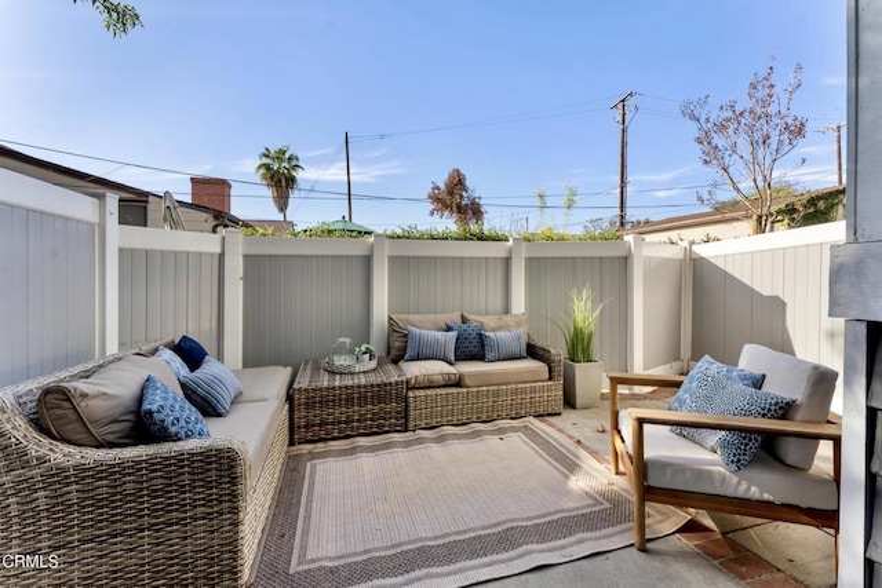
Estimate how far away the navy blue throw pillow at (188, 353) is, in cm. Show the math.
Edge pixels: (178, 339), (201, 364)
Real span: about 25.7 cm
Span in pixels = sqrt((201 - 178)^2 + (364 - 339)^2) = 34 px
Focal length: about 370 px
Depth = focal length * real span / span in pixels = 370 * 25.7 / 34 = 279.7 cm
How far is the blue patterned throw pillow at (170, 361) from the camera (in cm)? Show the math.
Edge pixels: (157, 348), (187, 375)
Real span: about 26.4 cm
Span in pixels = sqrt((187 - 157)^2 + (375 - 348)^2) = 40 px
Depth = focal length * real span / span in pixels = 370 * 26.4 / 40 = 244.2 cm
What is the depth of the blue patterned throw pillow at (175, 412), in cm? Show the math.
Edge pixels: (141, 390), (209, 437)
Real span: about 37.2 cm
Span in pixels = sqrt((209 - 141)^2 + (437 - 390)^2) = 83 px
Depth = focal length * real span / span in pixels = 370 * 37.2 / 83 = 165.8 cm
